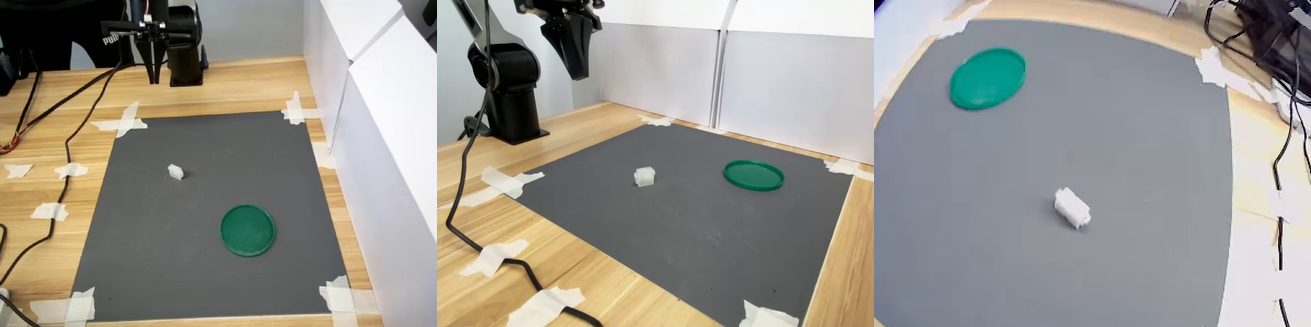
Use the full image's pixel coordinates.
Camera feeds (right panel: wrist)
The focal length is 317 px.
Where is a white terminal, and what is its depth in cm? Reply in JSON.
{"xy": [1074, 209], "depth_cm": 21.4}
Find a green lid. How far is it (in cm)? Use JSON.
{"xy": [987, 78], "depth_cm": 25.9}
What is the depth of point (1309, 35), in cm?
25.3
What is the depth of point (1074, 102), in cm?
26.9
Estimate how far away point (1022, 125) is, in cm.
25.1
